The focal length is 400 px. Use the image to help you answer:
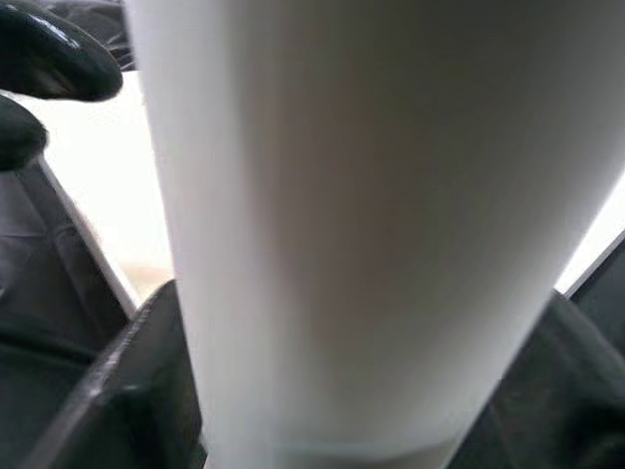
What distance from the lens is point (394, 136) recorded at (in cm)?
4.4

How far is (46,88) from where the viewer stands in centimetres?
11.8

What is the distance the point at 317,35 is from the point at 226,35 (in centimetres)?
1.1

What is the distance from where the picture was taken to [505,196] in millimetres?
49

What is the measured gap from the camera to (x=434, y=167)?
4.5 cm

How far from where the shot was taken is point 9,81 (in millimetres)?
121

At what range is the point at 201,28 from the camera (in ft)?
0.15

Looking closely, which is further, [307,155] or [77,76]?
[77,76]

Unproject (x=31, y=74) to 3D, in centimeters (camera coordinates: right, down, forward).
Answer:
(-8.2, -4.7, 11.7)

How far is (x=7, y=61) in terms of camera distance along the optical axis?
0.382 ft

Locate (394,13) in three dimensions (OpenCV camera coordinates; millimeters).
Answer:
(8, -21, 39)

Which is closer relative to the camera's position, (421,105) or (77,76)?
(421,105)

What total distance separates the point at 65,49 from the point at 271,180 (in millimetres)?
98

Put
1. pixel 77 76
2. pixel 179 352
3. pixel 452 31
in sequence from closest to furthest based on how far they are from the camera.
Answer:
pixel 452 31 → pixel 179 352 → pixel 77 76

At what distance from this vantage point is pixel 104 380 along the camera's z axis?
5.7 cm

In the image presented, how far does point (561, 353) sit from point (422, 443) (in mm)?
26

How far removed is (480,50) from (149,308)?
2.36 inches

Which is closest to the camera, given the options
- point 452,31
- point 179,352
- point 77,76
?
point 452,31

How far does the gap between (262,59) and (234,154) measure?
12 mm

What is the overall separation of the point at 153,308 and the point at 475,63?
2.29 inches

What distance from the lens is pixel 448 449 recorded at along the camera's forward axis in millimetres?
67

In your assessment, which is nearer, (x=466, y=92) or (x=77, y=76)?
(x=466, y=92)

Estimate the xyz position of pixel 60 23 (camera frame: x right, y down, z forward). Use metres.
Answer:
(-0.071, -0.060, 0.113)
